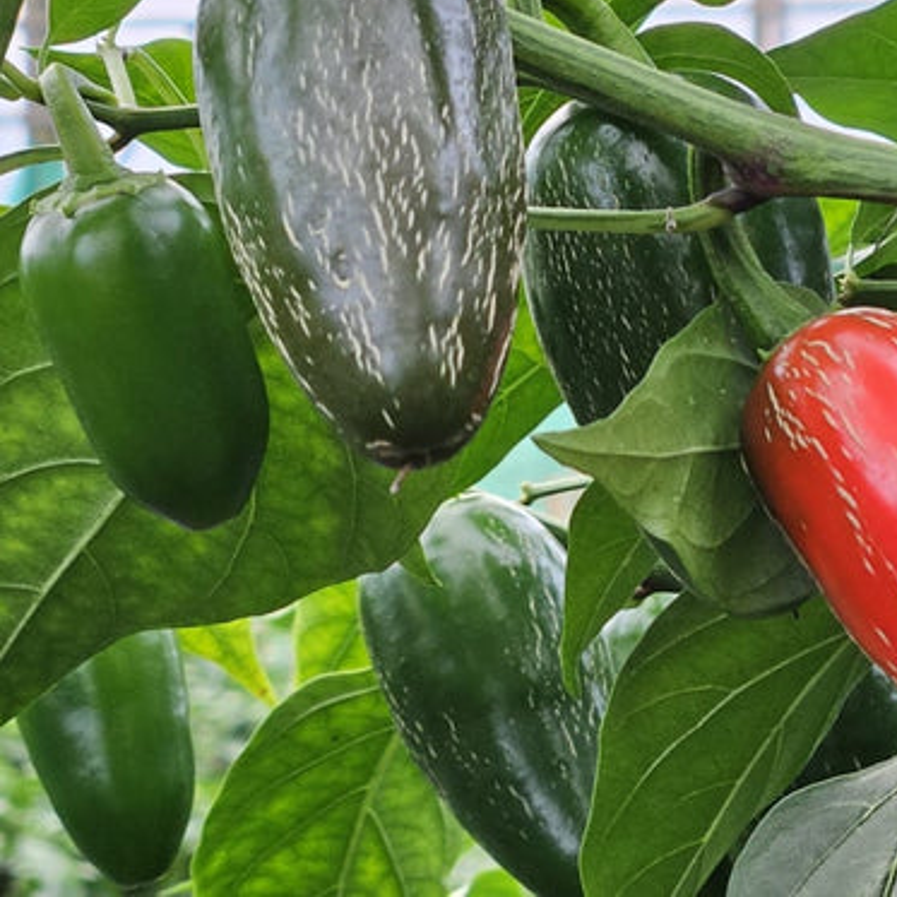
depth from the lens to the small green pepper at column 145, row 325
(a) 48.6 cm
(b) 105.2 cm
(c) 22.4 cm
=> (a)
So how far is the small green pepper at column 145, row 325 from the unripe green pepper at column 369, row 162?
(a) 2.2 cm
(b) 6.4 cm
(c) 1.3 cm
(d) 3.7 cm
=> (b)
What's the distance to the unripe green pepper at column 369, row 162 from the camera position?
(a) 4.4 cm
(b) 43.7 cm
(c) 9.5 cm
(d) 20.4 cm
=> (b)
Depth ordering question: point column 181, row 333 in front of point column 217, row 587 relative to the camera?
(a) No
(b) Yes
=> (b)
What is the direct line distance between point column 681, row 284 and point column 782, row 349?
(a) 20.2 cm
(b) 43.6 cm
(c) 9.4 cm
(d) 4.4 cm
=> (d)
